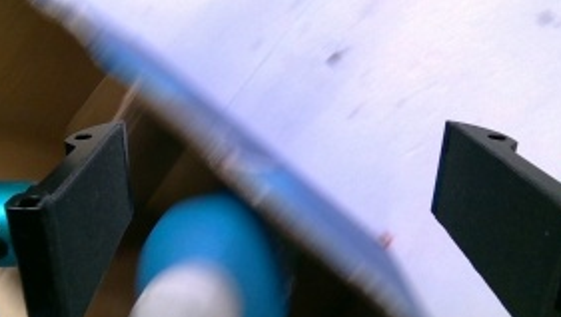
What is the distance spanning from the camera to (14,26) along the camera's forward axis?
0.21 meters

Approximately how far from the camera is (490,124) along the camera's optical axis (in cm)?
31.2

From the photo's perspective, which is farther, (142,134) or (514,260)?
(142,134)

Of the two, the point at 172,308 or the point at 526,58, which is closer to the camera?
the point at 172,308

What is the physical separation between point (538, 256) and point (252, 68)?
26.6 centimetres

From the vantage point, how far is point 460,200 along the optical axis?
0.10 meters

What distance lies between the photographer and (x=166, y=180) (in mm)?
329

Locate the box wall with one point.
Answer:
[302, 200]

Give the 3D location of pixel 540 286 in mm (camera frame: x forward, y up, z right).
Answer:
(78, -22, 44)

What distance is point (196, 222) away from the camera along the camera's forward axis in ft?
0.56

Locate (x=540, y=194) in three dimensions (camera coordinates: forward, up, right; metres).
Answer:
(0.077, -0.006, 0.044)

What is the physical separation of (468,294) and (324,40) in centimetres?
20.6

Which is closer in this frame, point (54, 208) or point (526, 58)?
point (54, 208)

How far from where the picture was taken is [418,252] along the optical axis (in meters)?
0.32

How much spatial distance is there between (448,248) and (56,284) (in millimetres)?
295

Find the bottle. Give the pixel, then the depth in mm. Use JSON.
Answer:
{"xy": [222, 268], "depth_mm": 152}

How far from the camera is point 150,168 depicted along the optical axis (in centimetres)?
32.9

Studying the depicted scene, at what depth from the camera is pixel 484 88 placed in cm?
31.1

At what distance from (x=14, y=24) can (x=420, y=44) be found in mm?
258
